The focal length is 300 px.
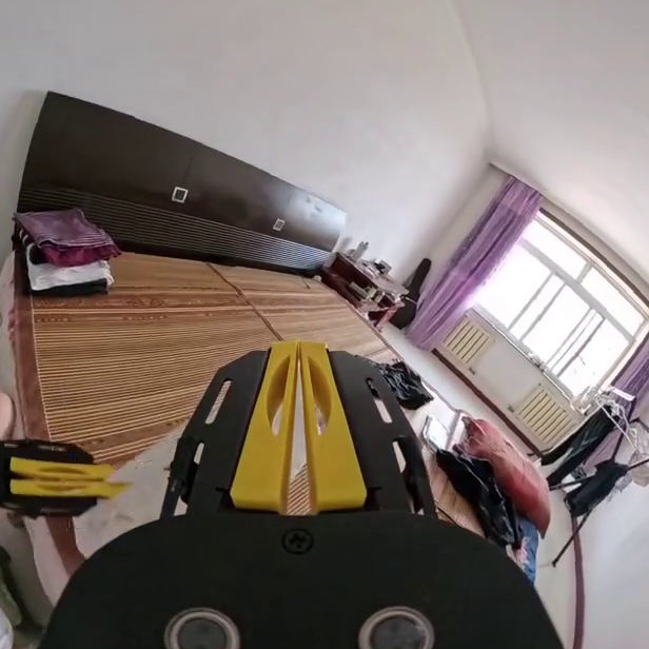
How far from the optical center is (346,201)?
279.5cm

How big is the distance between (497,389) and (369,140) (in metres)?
4.62

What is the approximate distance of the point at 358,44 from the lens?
1563 millimetres

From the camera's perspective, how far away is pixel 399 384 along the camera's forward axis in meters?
1.90

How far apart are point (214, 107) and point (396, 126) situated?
6.152 ft

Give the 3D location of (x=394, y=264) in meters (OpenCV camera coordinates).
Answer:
(1.126, -0.935, 4.608)

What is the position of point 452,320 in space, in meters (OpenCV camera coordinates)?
(2.286, -0.043, 5.051)

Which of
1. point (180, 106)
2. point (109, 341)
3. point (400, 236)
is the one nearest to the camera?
point (109, 341)

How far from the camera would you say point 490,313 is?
496.1 centimetres

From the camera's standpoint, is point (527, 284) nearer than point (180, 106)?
No

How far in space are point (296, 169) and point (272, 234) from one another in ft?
1.83

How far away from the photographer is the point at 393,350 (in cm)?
242.6

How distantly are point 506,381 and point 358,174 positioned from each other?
14.382 ft

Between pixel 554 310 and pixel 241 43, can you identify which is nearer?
pixel 241 43

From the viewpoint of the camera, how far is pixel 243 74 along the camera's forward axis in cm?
131.4

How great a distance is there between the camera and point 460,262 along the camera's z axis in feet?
16.16

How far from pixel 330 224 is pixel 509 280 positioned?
386.5cm

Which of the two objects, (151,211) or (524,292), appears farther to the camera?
(524,292)

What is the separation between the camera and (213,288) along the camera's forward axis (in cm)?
164.8

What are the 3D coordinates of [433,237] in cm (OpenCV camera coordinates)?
(198.1, -153.0, 501.3)

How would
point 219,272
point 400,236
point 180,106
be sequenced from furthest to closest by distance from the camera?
point 400,236, point 219,272, point 180,106

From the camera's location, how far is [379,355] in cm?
218.4

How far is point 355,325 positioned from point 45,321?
206.2 cm
